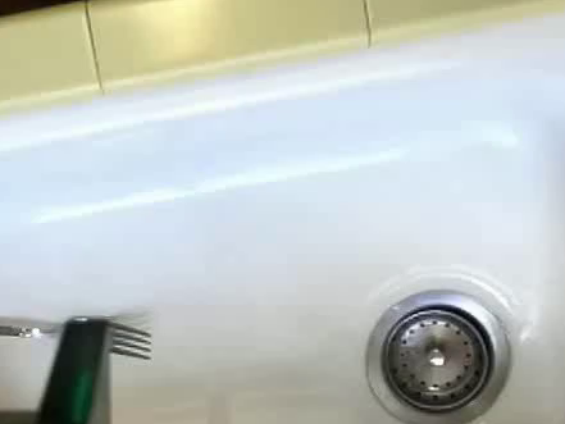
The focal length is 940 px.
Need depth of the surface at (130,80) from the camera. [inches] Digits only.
22
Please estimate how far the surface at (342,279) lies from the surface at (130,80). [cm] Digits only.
27
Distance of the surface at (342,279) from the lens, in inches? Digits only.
29
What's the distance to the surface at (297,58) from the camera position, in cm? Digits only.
57
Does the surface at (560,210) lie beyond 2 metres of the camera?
no
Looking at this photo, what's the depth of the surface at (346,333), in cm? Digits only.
75
